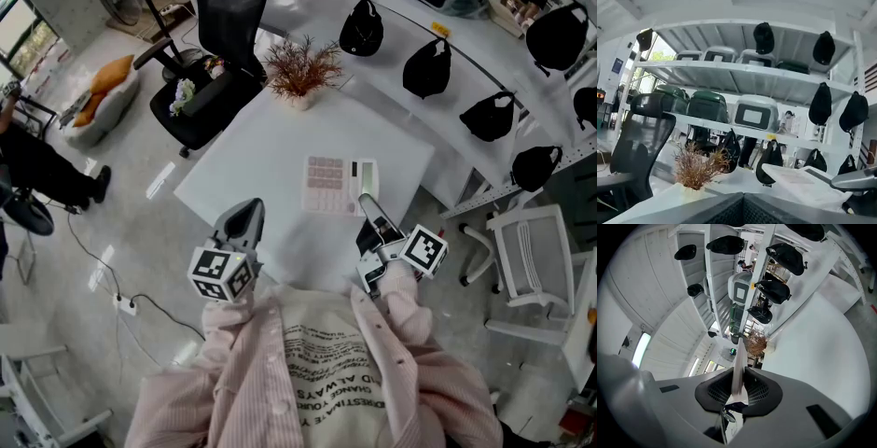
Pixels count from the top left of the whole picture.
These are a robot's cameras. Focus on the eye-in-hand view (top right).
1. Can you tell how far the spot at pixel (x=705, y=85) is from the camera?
about 59.4 inches
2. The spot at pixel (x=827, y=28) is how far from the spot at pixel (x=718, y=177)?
about 87.6 inches
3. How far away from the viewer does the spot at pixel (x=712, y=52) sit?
about 43.3 inches
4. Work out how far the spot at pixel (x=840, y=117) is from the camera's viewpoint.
about 28.0 inches
